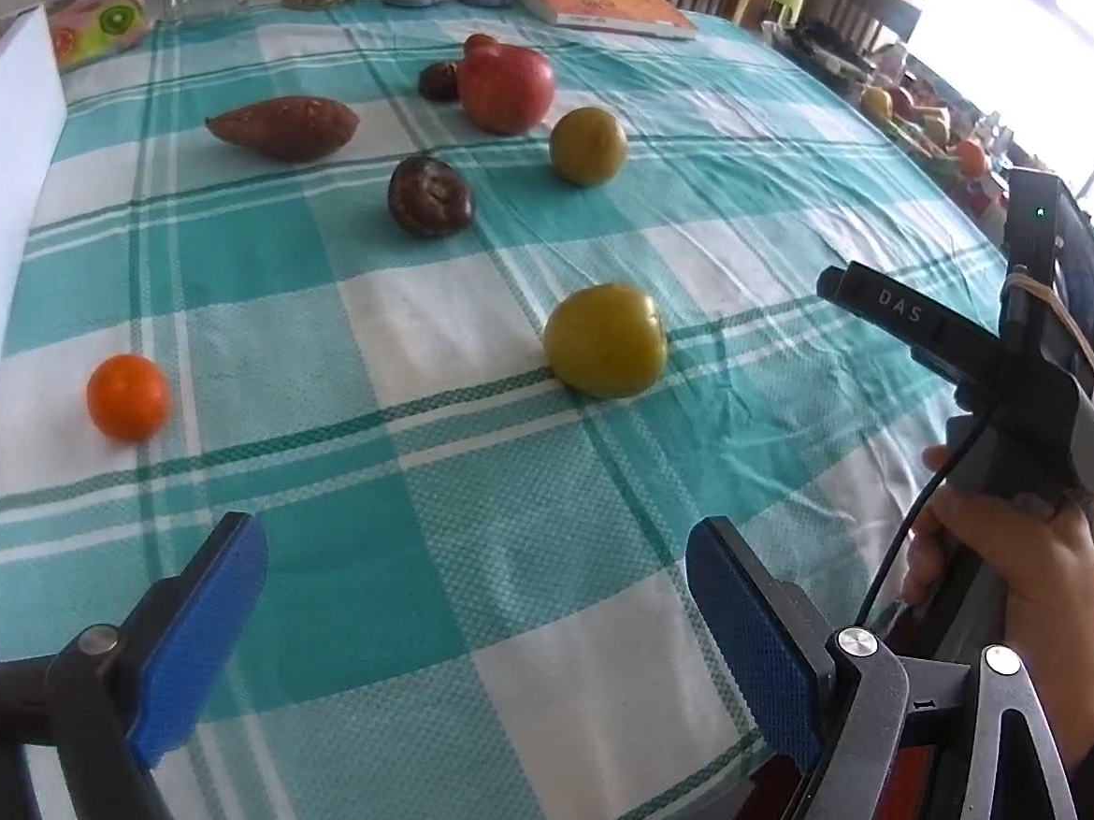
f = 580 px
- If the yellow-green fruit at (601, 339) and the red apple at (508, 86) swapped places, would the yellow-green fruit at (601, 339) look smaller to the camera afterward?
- yes
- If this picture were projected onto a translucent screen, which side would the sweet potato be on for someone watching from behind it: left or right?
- right
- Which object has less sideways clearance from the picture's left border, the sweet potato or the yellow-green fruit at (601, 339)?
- the sweet potato
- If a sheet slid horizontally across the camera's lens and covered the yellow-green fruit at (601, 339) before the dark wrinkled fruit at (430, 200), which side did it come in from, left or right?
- right
